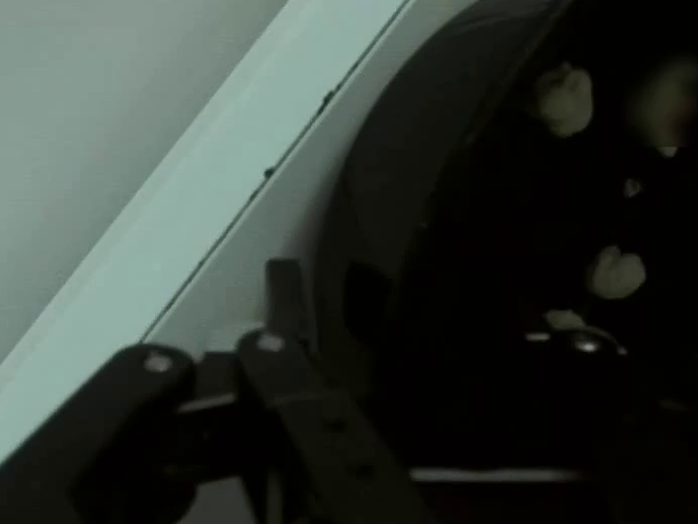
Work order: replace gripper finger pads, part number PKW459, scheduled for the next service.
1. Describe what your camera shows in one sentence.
A dark gripper is beside a dark, round-edged container or basin holding several pale lumps, with a pale surface crossed by a thin dark line on the left.
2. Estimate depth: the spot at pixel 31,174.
It's about 0.185 m away.
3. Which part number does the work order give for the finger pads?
PKW459
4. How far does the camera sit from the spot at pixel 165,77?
It's 0.197 m away.
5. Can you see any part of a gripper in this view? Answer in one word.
Yes
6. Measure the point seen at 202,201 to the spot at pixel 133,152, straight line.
Looks like 0.037 m.
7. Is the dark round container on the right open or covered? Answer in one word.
Open
